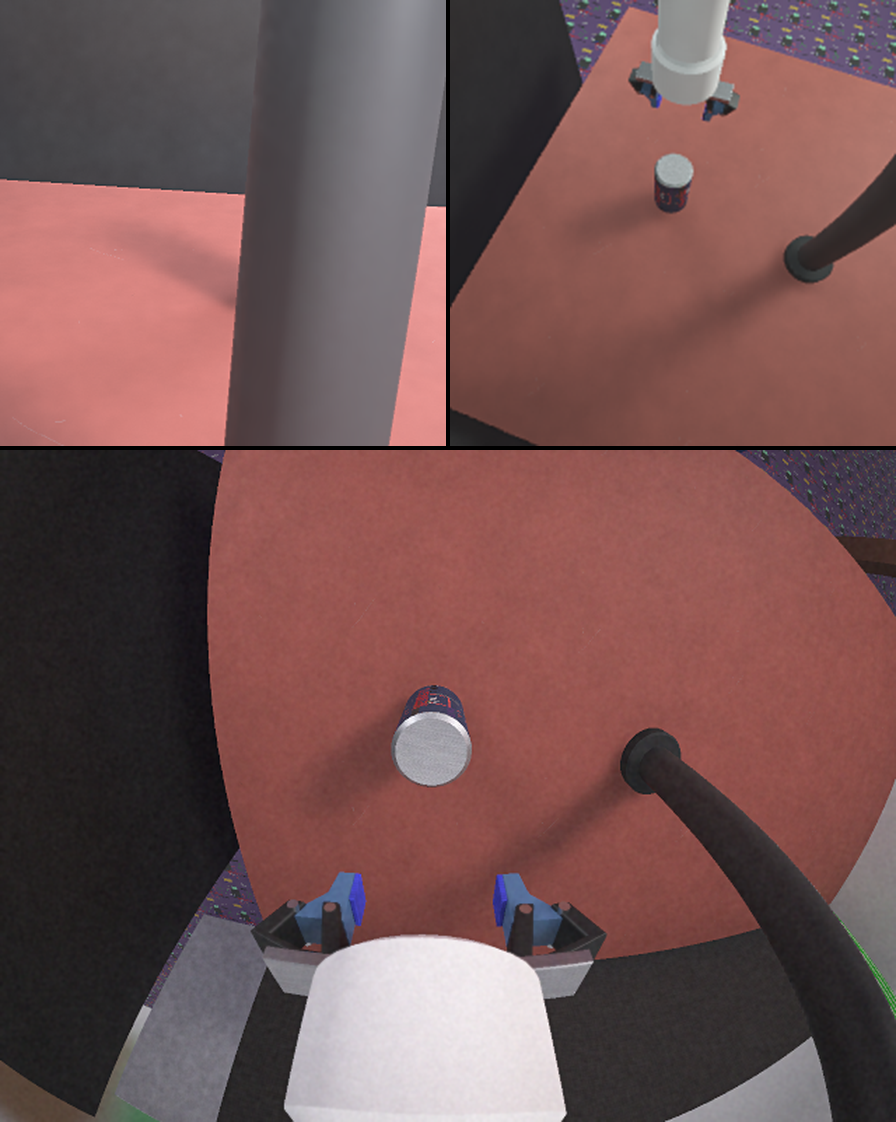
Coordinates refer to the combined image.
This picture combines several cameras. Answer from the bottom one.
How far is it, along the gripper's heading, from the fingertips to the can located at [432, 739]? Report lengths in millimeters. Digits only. 153
